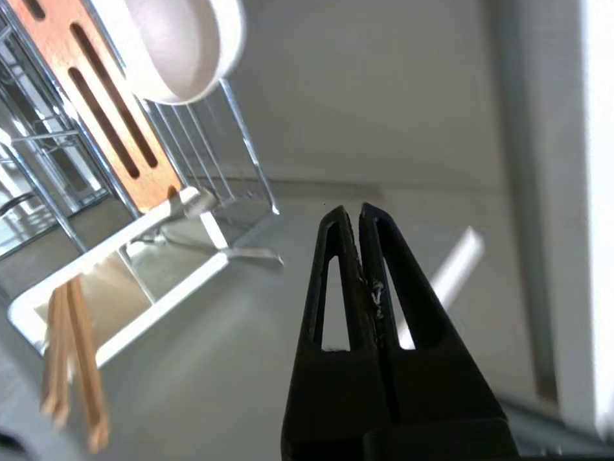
Comparing how far the spot at 591,402 and the bowl located at 182,45 are from the camera, the nearer is the bowl located at 182,45.
Measured point to point, the spot at 458,58 and the bowl located at 182,45 are 23.6 centimeters apart.
The spot at 494,178 sits 39.0 centimeters from the camera.
From the viewpoint of this photo, the spot at 473,58 is 33.6 centimeters away.
In the real scene, the spot at 473,58 and the spot at 583,281 are separated by 20.8 centimeters, point to point.
From the viewpoint of this photo, the spot at 434,69 is 36.5 centimeters away.
The straight-line distance between the spot at 591,402 and the spot at 494,178 is 28.0 centimeters.
As the crow flies, the spot at 434,69 to the spot at 576,285 is 22.5 centimeters.
